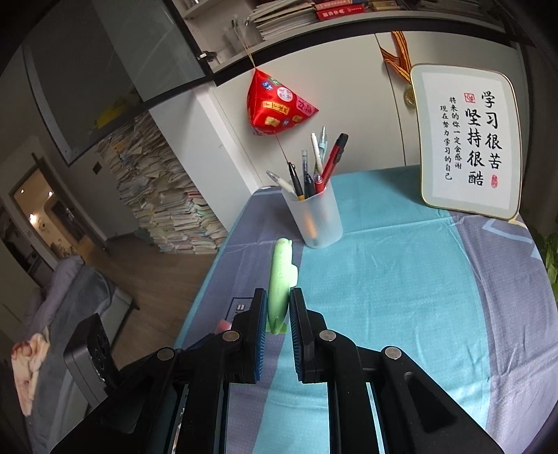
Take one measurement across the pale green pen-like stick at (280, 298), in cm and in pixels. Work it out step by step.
True size ~ 6.0 cm
Edge pixels: (276, 334), (288, 239)
Size in the image = sqrt((288 - 276)**2 + (334 - 239)**2) = 96 px
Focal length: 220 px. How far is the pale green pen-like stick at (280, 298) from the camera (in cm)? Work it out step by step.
Depth = focal length * true size / size in the image = 220 * 6.0 / 96 = 13.8 cm
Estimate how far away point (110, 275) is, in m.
1.921
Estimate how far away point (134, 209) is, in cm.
131.0
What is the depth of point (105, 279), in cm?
106.9
